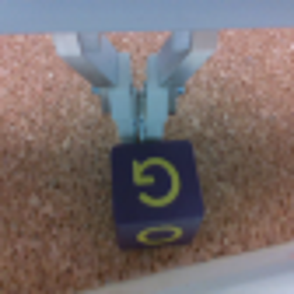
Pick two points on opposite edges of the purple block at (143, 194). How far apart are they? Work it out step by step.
Real span ≈ 3.3 cm
Edge pixels: (113, 194), (197, 194)
Span in the image = 197 - 113 = 84 px
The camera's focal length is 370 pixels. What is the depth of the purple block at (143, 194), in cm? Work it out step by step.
Depth = focal length · real span / span in the image = 370 · 3.3 / 84 = 14.5 cm
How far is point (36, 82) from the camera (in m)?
0.218
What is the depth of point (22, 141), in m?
0.197
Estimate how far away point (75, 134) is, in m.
0.201
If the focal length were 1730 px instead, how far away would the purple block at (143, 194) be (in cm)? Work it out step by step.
Depth = focal length · real span / span in the image = 1730 · 3.3 / 84 = 68.0 cm
